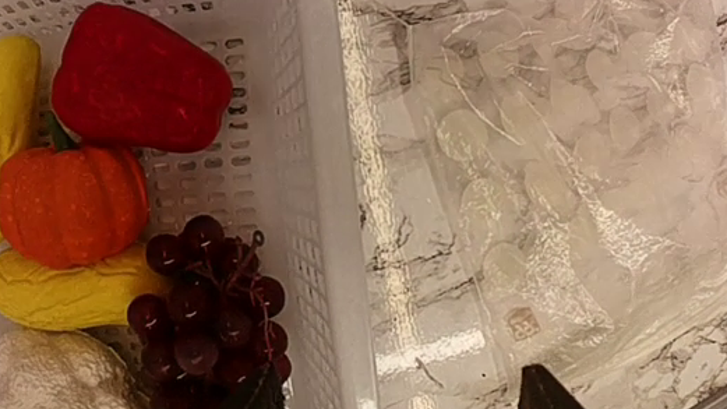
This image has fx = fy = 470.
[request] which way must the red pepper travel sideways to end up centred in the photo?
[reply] Right
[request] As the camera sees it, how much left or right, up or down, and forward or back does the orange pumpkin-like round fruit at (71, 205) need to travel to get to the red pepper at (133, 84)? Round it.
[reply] Right by 2 cm; up by 5 cm; forward by 2 cm
